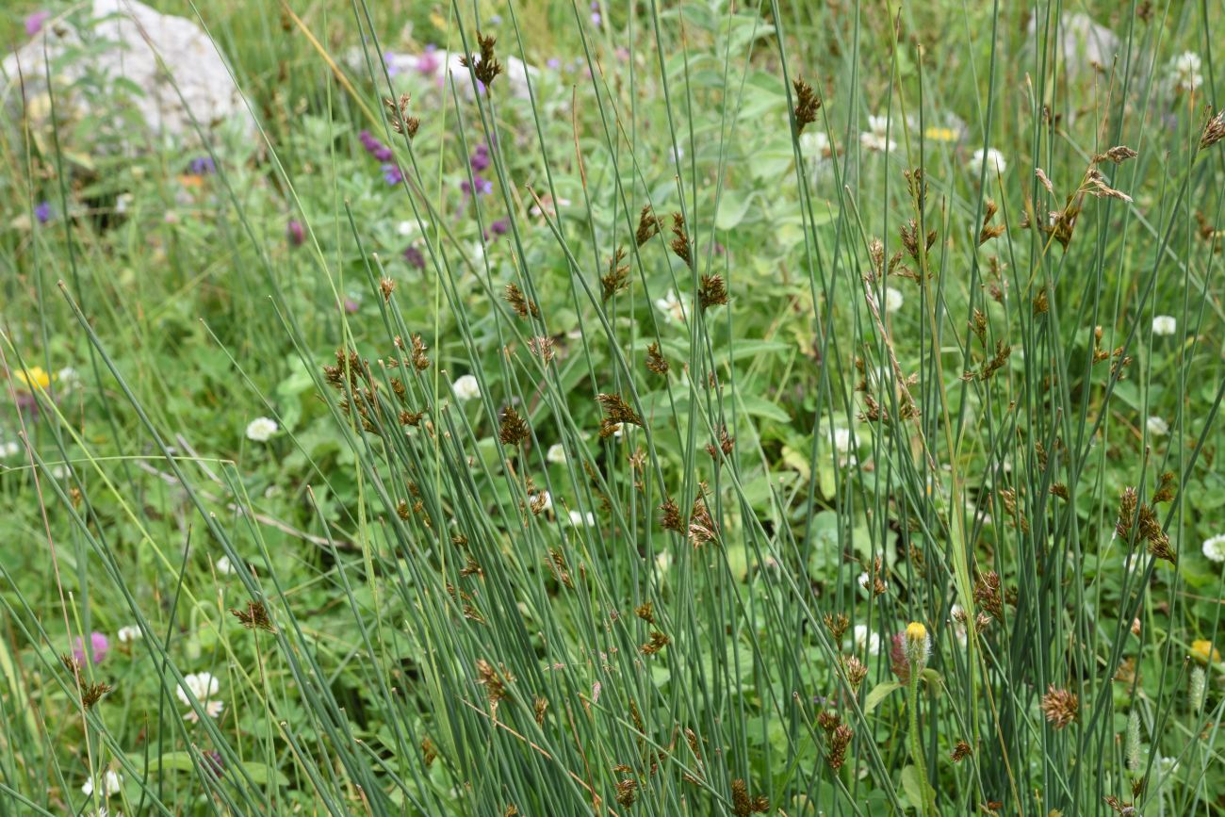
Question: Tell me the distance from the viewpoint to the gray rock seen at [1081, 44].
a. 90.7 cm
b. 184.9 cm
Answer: b

